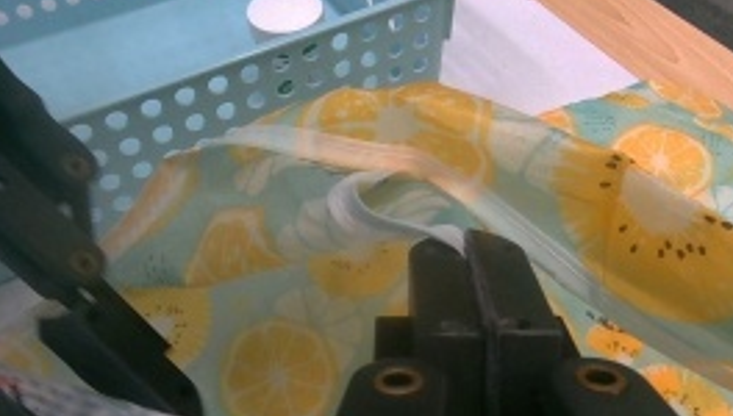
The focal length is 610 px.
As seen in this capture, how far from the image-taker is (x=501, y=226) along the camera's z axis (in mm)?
161

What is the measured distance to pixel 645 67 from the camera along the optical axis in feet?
1.32

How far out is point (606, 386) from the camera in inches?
2.74

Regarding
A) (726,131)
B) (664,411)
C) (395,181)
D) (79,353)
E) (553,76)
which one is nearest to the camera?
(664,411)

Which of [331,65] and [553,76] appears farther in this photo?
[553,76]

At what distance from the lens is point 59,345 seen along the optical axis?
13.5 centimetres

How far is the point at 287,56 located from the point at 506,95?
0.15 meters

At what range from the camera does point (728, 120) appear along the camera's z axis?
344 mm

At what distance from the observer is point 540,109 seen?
0.35 m

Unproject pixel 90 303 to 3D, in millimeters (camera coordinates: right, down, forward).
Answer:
(-60, 21, 135)

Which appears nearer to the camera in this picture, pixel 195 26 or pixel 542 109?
pixel 542 109

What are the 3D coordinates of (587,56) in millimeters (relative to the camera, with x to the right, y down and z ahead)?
(142, -97, 384)

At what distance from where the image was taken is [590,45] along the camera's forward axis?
15.40 inches

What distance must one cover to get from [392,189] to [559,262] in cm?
4.9

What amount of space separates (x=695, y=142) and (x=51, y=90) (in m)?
0.38

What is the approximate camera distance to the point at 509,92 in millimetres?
365

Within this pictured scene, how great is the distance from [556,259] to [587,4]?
35.8 cm

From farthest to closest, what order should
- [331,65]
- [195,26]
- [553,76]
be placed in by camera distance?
1. [195,26]
2. [553,76]
3. [331,65]

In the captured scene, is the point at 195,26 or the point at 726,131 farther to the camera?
the point at 195,26

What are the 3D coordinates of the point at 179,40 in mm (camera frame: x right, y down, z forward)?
(-122, -109, 412)

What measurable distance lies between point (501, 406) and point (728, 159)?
290mm

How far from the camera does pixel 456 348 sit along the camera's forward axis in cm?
7.9

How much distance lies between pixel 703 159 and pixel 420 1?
16.8cm
